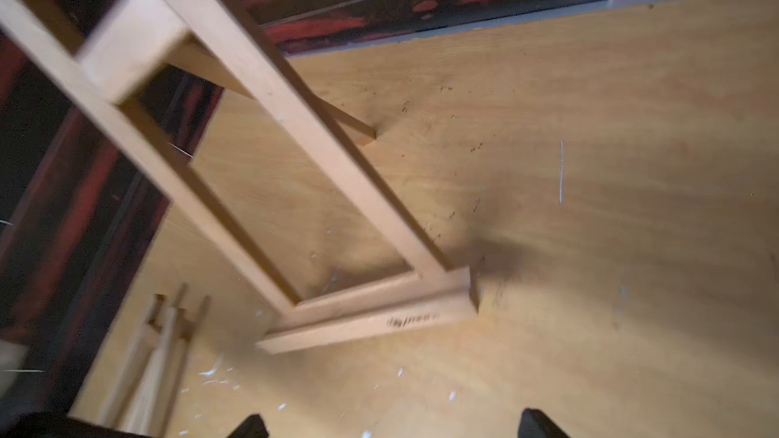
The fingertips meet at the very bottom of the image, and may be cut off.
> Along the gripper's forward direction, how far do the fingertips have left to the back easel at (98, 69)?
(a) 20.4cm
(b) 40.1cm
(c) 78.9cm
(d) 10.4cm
d
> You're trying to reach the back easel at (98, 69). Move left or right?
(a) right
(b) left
b
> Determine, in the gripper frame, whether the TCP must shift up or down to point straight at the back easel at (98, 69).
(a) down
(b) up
b
